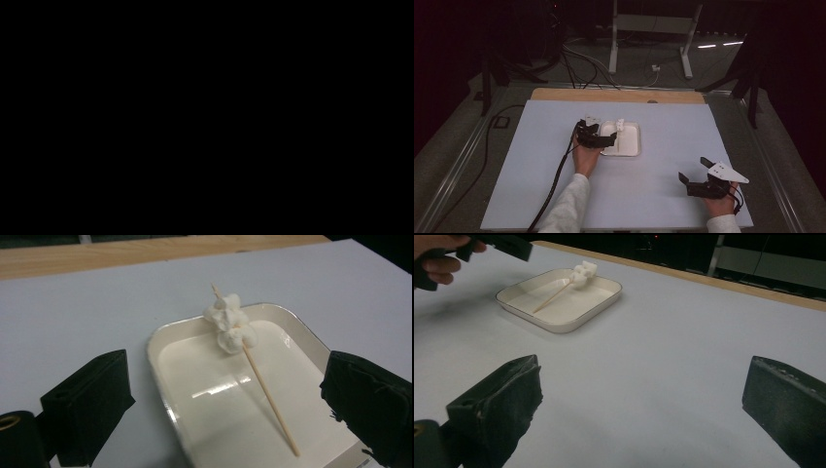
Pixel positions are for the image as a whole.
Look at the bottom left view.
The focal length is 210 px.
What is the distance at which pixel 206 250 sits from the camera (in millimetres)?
339

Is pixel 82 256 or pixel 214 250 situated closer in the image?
pixel 82 256

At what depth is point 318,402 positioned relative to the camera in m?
0.17

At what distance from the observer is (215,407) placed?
0.514 feet

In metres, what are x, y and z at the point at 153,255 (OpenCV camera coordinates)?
(-0.078, -0.142, 0.309)

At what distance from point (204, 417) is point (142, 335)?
9.2cm

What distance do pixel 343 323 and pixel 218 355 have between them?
0.17 m

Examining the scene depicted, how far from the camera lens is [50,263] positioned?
0.855 feet

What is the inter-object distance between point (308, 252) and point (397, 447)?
36.8 cm

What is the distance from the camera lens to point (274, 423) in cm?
15.6

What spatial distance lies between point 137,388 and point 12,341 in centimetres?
10.8

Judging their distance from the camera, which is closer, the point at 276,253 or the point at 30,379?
the point at 30,379

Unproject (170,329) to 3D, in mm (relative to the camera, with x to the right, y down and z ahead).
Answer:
(-30, -19, 179)

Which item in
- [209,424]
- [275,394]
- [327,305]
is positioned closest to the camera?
[209,424]

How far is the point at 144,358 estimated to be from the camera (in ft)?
0.57

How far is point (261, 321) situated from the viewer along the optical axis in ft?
0.73

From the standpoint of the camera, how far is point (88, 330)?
18.3 cm
